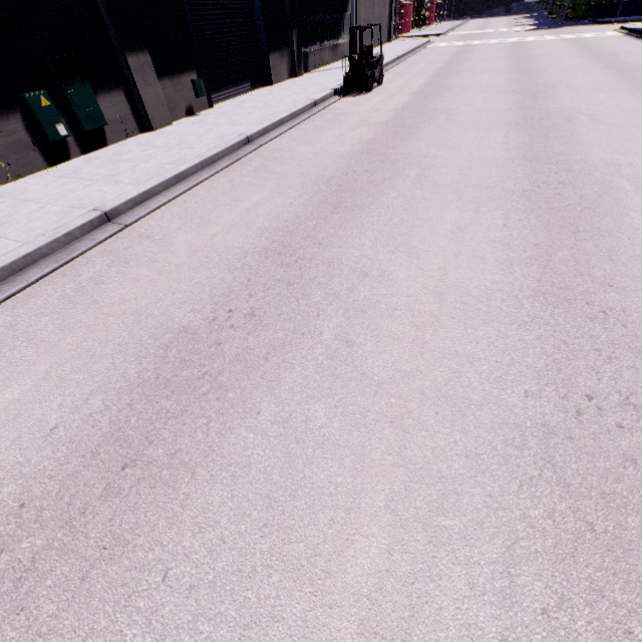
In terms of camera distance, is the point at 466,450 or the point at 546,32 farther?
the point at 546,32

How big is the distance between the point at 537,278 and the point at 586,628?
11.2 ft

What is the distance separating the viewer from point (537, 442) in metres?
2.54

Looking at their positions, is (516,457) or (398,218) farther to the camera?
(398,218)

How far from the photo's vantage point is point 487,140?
8148 millimetres

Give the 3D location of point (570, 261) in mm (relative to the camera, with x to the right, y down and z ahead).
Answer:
(3291, -788, 4238)

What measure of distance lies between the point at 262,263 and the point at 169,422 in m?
2.60

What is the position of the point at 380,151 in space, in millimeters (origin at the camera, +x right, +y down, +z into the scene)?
(1511, -4278, 8125)

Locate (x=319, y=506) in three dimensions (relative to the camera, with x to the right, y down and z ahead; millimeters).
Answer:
(-11, 1343, 2330)

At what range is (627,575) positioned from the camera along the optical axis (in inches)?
76.1

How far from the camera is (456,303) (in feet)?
12.5

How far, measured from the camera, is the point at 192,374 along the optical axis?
331cm

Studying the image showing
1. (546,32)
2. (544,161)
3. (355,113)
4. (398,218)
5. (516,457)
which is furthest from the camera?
(546,32)

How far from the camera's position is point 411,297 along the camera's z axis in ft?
12.9

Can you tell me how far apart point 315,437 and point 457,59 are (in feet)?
87.5

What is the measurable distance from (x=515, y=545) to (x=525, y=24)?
6260 cm

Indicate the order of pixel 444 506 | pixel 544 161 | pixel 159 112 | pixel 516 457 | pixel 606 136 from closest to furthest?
pixel 444 506
pixel 516 457
pixel 544 161
pixel 606 136
pixel 159 112

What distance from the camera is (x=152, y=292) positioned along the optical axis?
4.41 m

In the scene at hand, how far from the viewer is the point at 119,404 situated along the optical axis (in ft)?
10.2

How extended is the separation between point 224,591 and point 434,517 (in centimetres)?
145

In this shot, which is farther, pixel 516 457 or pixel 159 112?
pixel 159 112

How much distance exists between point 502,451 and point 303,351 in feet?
6.48

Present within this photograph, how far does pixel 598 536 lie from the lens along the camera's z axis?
6.83 feet
